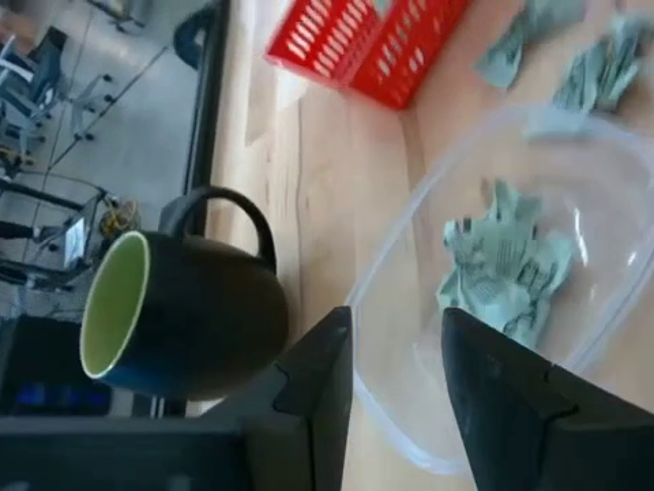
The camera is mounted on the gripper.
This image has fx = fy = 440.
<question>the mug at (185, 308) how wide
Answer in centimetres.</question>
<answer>12 centimetres</answer>
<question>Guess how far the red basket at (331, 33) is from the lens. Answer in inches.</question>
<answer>13 inches</answer>
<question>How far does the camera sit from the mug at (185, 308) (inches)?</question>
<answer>9 inches</answer>
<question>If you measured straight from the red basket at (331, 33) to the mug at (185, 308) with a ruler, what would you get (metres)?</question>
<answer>0.23 metres</answer>
